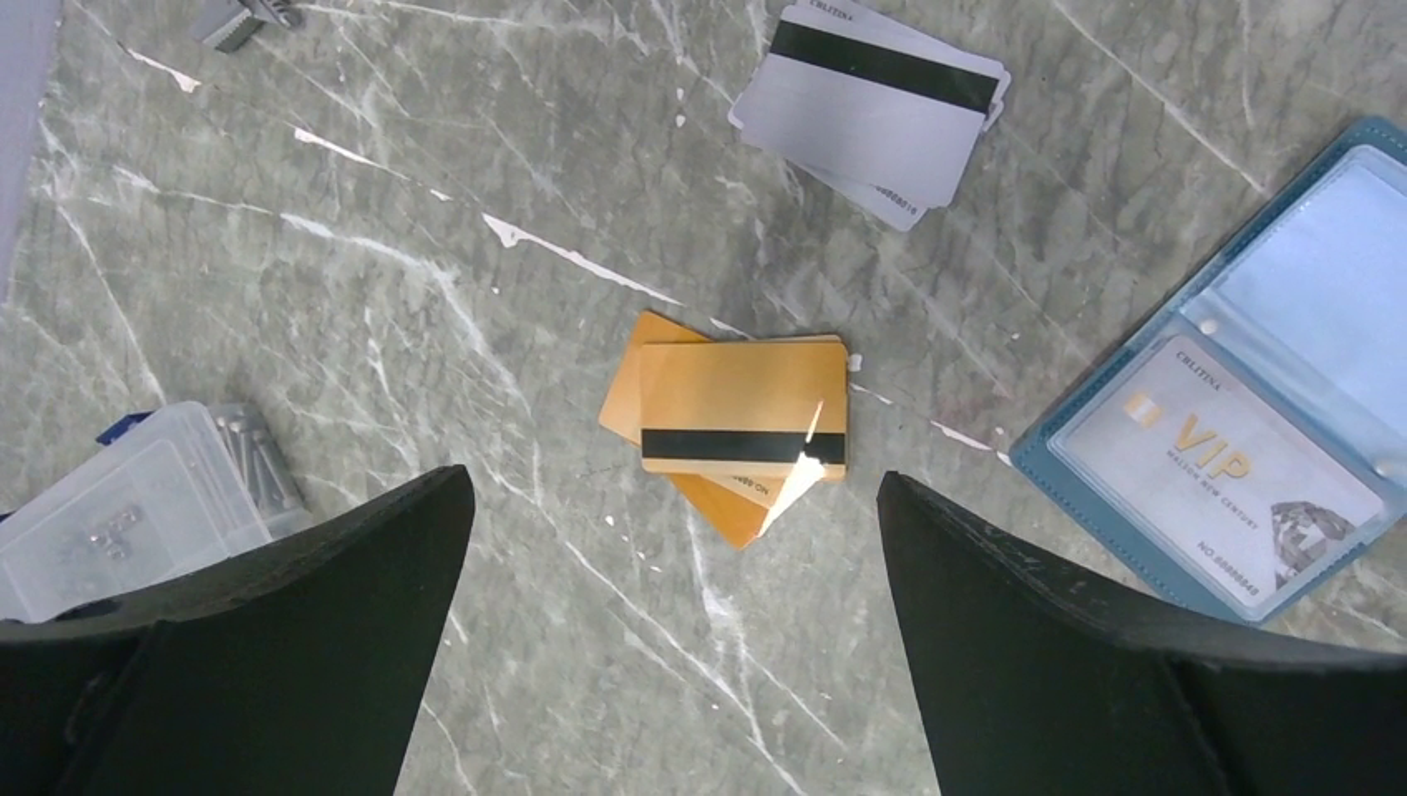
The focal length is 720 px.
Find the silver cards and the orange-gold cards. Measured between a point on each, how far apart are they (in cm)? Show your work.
Silver cards: pixel (871, 100), depth ≈ 27.0 cm
Orange-gold cards: pixel (739, 407), depth ≈ 29.5 cm
Gap across the image ≈ 12.6 cm
Depth gap = 29.5 - 27.0 = 2.5 cm
Straight-line distance = √(gap across the image² + depth gap²) = √(12.6² + 2.5²) = 12.8 cm
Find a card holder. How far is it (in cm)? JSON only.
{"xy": [1029, 455], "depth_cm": 27.1}
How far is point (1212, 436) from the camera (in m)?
0.247
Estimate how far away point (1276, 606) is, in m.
0.248
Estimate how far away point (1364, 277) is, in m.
0.227
